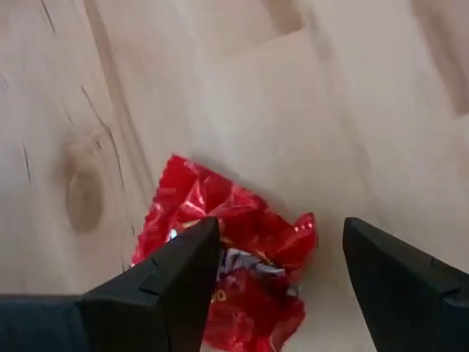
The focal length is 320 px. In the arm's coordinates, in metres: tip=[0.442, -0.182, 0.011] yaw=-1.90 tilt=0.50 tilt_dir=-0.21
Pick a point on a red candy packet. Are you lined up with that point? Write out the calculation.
Red candy packet: pixel (257, 307)
Going straight down, the gripper lands at: (285, 233)
Offset right in the picture ≈ -0.010 m
Offset up in the picture ≈ -0.024 m
Picture right, in the arm's axes = (cos(yaw), sin(yaw)) = (cos(-1.90), sin(-1.90)) = (-0.323, -0.946)
Picture up, in the arm's axes = (-sin(yaw), cos(yaw)) = (0.946, -0.323)
Move = offset right × picture right + offset up × picture up = -0.010 × (-0.323, -0.946) + (-0.024) × (0.946, -0.323) = (-0.019, 0.017) m
New position = tip + move = (0.442, -0.182) + (-0.019, 0.017) = (0.423, -0.165) m
Distance to move = √((-0.019)² + 0.017²) = 0.025 m
Lined up (within 0.02 m)? 0.025 ≥ 0.02, so no
